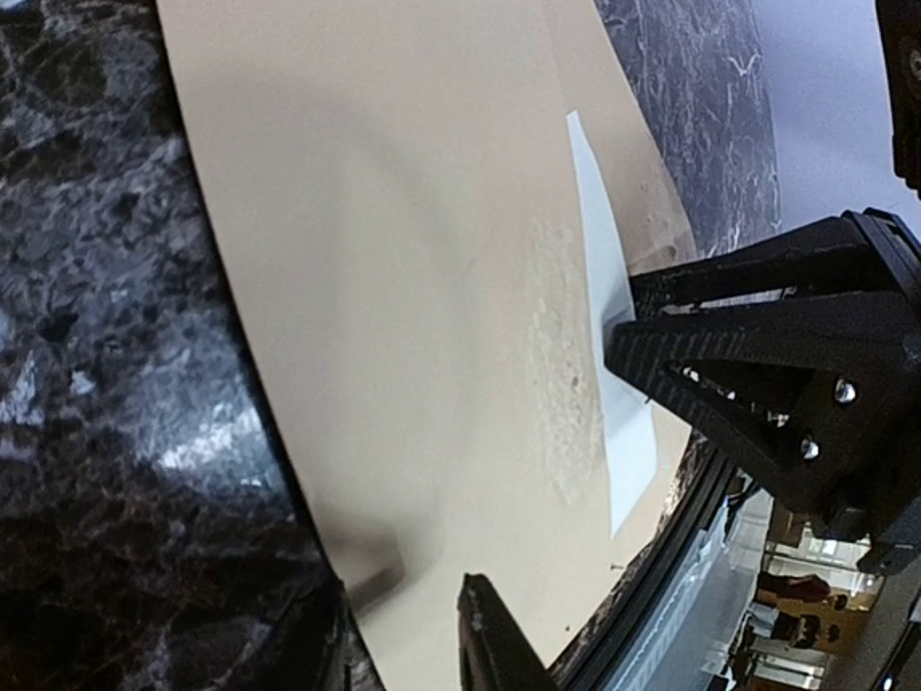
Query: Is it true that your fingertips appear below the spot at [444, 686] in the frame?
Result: No.
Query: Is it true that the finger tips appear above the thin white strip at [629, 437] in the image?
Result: No.
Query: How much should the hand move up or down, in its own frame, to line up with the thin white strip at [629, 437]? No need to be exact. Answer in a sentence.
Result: The gripper should go 2 cm down.
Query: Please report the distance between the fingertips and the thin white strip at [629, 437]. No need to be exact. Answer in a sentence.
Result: It measures 11 cm.
